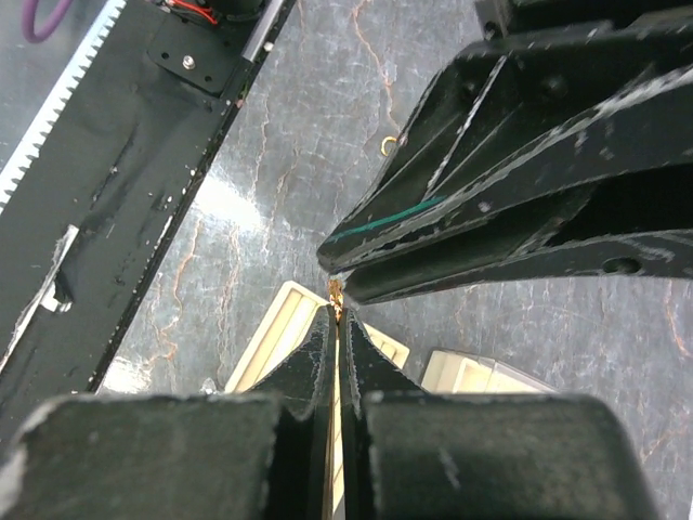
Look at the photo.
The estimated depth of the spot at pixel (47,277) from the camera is 332 mm.
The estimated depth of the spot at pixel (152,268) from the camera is 362 mm.
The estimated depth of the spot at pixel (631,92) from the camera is 88 mm.
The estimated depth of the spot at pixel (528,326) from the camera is 483 mm.
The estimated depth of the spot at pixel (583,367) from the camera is 503 mm.
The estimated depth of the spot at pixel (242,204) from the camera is 392 mm.
